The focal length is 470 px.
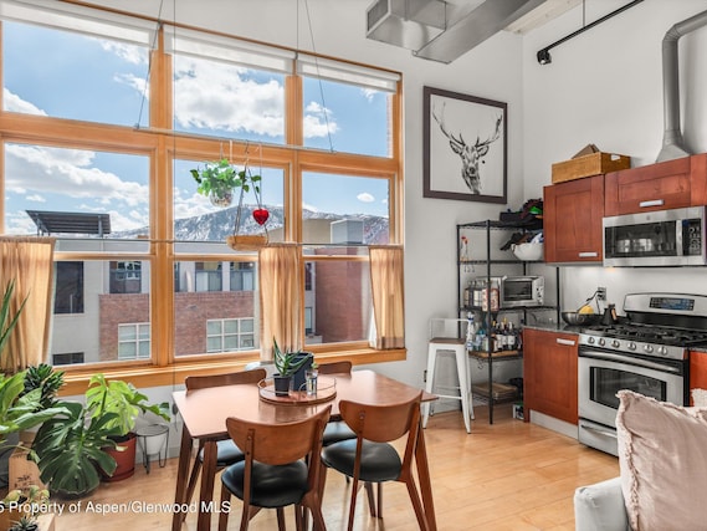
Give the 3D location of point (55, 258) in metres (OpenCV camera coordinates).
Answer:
(-1.99, -0.05, 3.18)

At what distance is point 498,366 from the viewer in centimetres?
472

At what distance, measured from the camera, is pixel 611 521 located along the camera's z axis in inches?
55.6

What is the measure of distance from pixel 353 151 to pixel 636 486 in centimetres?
332

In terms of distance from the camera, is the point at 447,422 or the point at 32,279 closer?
the point at 32,279

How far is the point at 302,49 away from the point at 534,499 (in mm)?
3636

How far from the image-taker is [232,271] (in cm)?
372

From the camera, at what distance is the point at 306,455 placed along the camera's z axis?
2.06 meters

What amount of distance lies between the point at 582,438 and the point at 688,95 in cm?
263

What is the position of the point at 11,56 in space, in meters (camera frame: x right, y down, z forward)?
(-2.24, -1.37, 3.11)

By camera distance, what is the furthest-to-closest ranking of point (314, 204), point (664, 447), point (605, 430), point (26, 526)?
point (314, 204), point (605, 430), point (26, 526), point (664, 447)

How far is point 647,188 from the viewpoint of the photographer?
3356mm

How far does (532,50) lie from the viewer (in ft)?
15.7

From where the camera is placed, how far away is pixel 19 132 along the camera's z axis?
308 centimetres

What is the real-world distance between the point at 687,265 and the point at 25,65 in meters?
4.57

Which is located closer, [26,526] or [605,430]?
[26,526]

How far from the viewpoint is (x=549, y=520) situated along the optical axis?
2.52m

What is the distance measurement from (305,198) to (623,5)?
3.07m

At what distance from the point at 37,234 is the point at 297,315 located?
1.86m

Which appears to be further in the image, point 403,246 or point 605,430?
point 403,246

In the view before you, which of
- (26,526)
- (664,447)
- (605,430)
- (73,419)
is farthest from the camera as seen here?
(605,430)

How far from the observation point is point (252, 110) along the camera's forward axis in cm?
381

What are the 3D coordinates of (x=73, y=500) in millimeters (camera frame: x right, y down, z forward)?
(-1630, 1369, 2772)
